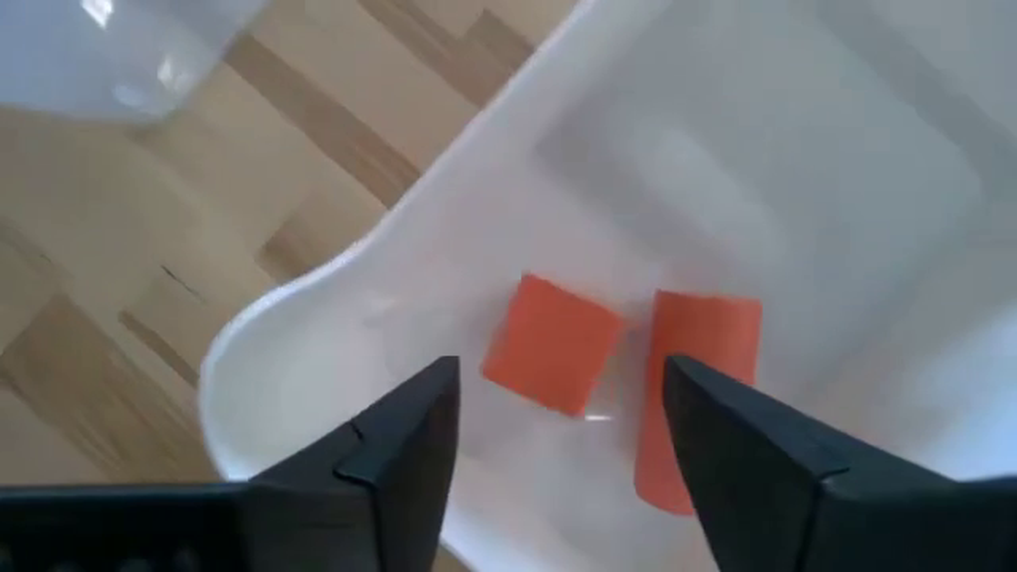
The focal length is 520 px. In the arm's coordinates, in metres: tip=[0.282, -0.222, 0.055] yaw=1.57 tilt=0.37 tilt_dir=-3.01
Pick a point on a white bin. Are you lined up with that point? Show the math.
White bin: pixel (747, 148)
Spot straight below the gripper: (561, 354)
Gap right in the picture: about 0.060 m
Gap up in the picture: about 0.064 m
Picture right, in the arm's axes = (cos(yaw), sin(yaw)) = (cos(1.57), sin(1.57)) = (0.001, 1.000)
Picture up, in the arm's axes = (-sin(yaw), cos(yaw)) = (-1.000, 0.001)
Move = gap right * picture right + gap up * picture up = 0.060 * (0.001, 1.000) + 0.064 * (-1.000, 0.001) = (-0.064, 0.060) m
Target = tip + move = (0.282, -0.222) + (-0.064, 0.060) = (0.218, -0.162) m
Distance to move = sqrt((-0.064)^2 + 0.060^2) = 0.088 m
Lined up (within 0.02 m)? 0.088 >= 0.02, so no
